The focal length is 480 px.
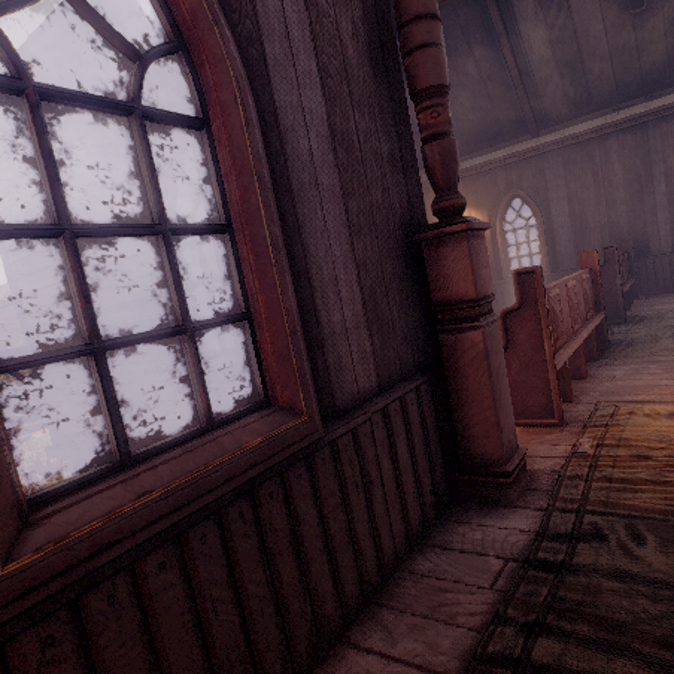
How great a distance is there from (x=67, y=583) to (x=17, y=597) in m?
0.10

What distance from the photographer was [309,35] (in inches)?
90.2

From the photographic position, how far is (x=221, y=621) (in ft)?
5.10

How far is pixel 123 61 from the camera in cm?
444

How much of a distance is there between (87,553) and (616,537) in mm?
2217

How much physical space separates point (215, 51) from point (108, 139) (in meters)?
3.63

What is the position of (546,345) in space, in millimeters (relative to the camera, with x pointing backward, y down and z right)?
(-3698, 68, 1677)

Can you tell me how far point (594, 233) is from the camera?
434 inches

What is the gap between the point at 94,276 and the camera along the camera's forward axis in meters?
5.45

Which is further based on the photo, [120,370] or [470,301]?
[120,370]

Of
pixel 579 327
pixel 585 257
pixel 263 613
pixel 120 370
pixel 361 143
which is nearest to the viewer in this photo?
pixel 263 613

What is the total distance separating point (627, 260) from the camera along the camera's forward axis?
940cm

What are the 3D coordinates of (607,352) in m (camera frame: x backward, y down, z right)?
(-5.83, 0.20, 3.44)

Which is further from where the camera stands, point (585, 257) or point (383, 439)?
point (585, 257)

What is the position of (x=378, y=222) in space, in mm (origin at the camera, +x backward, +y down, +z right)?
(-2614, -624, 233)

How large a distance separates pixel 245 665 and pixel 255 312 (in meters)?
1.21

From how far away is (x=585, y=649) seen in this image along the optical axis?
1615mm

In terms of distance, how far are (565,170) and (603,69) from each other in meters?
2.15

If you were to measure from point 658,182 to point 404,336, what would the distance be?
34.5 ft

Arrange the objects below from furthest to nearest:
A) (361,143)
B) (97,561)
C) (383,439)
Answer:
(361,143) → (383,439) → (97,561)

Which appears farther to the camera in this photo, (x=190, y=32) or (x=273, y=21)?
(x=273, y=21)

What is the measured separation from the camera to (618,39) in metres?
9.32

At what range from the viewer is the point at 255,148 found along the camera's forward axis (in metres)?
1.82
